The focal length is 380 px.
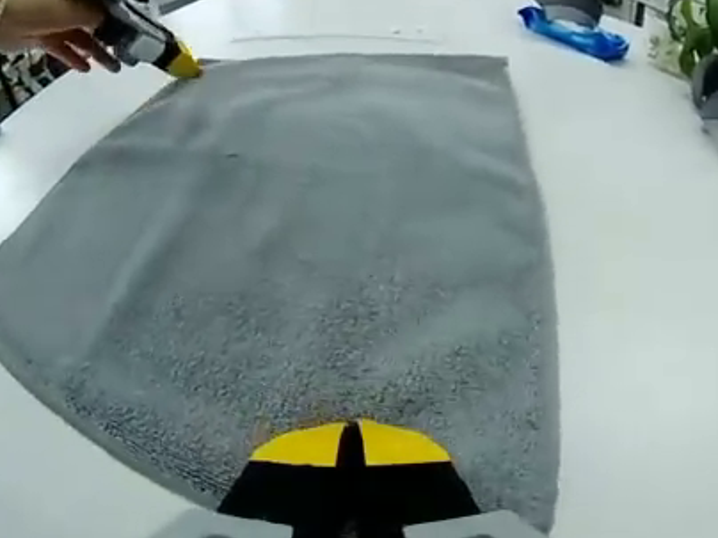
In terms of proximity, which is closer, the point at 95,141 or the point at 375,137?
the point at 375,137

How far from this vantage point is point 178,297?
0.523 ft

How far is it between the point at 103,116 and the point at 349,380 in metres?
0.387

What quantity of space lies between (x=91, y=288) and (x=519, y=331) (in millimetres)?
210

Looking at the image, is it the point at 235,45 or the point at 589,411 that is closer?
the point at 589,411

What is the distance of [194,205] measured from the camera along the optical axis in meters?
0.198

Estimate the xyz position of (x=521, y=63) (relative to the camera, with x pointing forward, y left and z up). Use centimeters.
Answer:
(34.0, -18.2, 22.4)

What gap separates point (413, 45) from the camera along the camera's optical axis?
1.215ft

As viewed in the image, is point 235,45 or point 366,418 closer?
point 366,418

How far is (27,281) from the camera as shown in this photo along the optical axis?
0.553 ft

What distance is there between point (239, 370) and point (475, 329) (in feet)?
0.311

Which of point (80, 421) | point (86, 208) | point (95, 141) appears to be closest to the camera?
point (80, 421)

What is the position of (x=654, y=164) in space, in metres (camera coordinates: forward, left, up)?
(0.223, -0.239, 0.081)

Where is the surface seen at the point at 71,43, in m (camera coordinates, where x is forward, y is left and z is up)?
(0.207, 0.245, 0.194)

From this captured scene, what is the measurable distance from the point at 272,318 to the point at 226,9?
2.594ft

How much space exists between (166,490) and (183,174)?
0.186 meters

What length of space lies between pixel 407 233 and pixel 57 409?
0.189 metres

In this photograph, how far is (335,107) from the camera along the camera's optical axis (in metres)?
0.261

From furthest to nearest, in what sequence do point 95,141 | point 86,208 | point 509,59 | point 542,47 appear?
point 542,47
point 509,59
point 95,141
point 86,208

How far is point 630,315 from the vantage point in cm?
14.6

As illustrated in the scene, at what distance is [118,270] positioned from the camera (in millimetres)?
170

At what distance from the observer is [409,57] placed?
32.9 cm

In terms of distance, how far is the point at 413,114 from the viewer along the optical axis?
0.251 m
